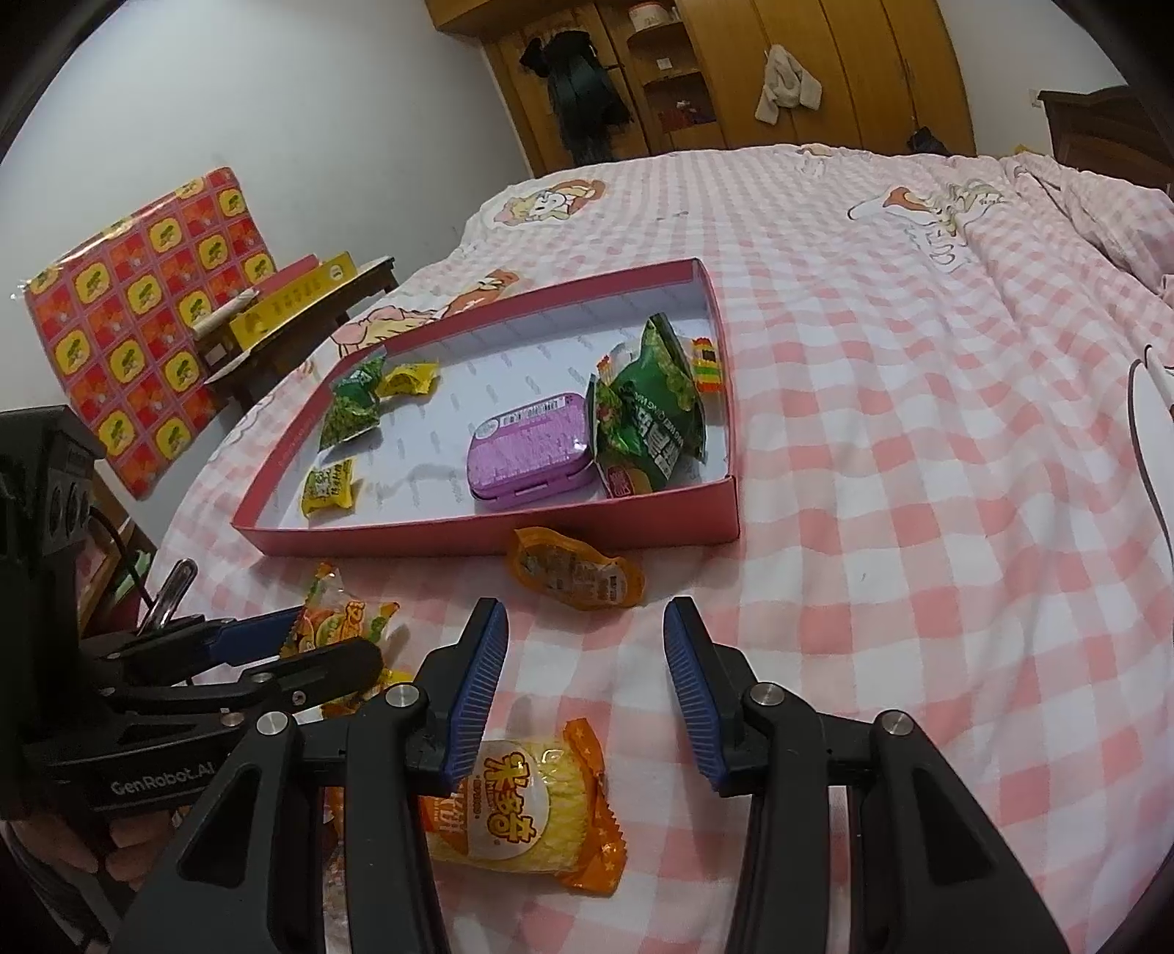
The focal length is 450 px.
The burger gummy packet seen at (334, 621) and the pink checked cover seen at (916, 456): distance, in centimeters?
23.7 centimeters.
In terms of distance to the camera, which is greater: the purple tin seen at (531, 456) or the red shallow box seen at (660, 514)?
The purple tin.
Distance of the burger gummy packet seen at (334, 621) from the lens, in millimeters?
156 millimeters.
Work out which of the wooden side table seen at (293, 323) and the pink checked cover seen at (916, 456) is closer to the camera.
The pink checked cover.
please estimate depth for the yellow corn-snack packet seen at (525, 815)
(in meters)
0.092 meters.
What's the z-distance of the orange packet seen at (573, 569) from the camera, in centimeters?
14.1 centimeters.
